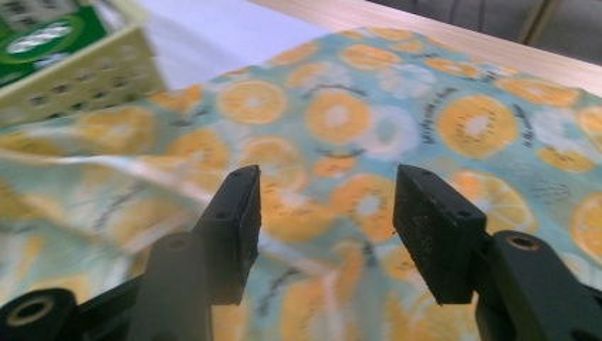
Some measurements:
Query: Report the depth value at pixel (412, 274). (in mm)
Result: 157 mm
Query: Report the depth value at pixel (24, 270). (in mm)
Result: 191 mm
Query: Report the depth value at pixel (303, 246). (in mm)
Result: 177 mm
Query: Report the depth value at pixel (24, 162). (in mm)
Result: 183 mm
Query: Report the depth value at pixel (328, 240). (in mm)
Result: 177 mm
Query: Report the depth value at pixel (112, 223). (in mm)
Result: 183 mm
Query: What's the z-distance of pixel (557, 191) from the camera in mm?
Result: 176 mm
